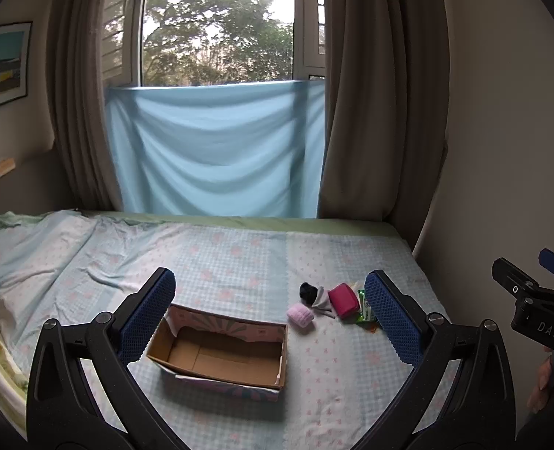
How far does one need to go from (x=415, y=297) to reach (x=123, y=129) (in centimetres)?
165.9

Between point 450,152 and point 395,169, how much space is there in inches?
11.51

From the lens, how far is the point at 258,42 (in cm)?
83.4

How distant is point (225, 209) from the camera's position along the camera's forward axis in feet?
4.328

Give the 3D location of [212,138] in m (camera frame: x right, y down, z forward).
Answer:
(-0.334, -0.447, 1.082)

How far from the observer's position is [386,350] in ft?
1.713

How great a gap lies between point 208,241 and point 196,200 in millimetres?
467

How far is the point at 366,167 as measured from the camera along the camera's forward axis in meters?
0.905

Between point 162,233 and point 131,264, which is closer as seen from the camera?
point 131,264

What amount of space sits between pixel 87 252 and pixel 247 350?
2.859 feet

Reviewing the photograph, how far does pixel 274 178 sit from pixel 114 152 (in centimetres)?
104.5

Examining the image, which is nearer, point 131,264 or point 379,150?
point 131,264

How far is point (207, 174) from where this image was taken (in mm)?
1193

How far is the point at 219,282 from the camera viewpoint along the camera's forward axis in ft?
2.440

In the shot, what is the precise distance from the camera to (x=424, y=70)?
25.16 inches

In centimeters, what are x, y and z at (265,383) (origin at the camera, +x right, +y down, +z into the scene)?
(-2.5, 39.9, 46.4)

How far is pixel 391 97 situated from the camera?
698 millimetres

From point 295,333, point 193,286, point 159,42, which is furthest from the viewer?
point 159,42

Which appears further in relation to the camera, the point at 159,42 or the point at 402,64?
the point at 159,42

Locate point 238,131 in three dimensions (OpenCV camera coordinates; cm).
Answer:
(-19.6, -47.2, 106.1)

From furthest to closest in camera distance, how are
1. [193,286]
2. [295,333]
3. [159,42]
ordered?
[159,42], [193,286], [295,333]

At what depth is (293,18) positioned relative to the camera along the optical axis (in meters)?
0.753

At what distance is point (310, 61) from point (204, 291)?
1095 millimetres
